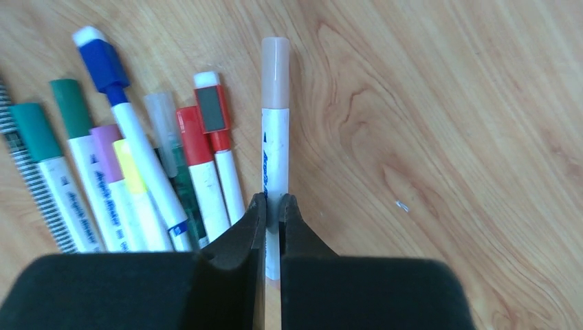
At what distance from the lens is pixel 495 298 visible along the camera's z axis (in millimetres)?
187

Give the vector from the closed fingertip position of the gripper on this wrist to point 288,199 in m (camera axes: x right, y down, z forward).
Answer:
(0.006, -0.003, -0.014)

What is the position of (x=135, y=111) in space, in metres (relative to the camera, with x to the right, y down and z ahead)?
(-0.084, -0.028, 0.161)

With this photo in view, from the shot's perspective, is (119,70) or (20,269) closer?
(119,70)

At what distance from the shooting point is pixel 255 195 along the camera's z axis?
5.57 inches

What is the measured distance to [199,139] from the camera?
0.500 feet

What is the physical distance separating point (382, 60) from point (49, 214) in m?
0.204

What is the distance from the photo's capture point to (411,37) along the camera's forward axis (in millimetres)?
153

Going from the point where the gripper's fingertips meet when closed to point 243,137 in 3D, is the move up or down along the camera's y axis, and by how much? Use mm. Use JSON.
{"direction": "up", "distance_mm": 34}

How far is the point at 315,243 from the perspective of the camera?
8.6cm

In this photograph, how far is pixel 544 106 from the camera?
16.1cm

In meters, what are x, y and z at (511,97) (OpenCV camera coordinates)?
(0.122, -0.036, 0.160)

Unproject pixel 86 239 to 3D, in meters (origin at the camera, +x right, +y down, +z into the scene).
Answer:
(-0.117, 0.044, 0.169)

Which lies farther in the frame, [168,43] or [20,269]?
[20,269]

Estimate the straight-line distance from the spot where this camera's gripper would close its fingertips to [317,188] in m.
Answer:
0.032

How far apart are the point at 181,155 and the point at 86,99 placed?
61 mm

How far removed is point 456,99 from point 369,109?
0.157 ft

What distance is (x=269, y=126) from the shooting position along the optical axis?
5.18 inches

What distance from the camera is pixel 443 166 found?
0.168 m

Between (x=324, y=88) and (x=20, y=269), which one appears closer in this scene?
(x=324, y=88)

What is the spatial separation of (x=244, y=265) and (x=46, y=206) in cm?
16.4

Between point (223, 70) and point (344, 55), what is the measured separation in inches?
2.55

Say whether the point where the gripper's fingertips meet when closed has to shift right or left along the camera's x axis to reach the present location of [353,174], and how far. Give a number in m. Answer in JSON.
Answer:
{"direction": "right", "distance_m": 0.043}

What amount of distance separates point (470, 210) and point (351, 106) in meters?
0.095

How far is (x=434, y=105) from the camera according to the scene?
0.528 feet
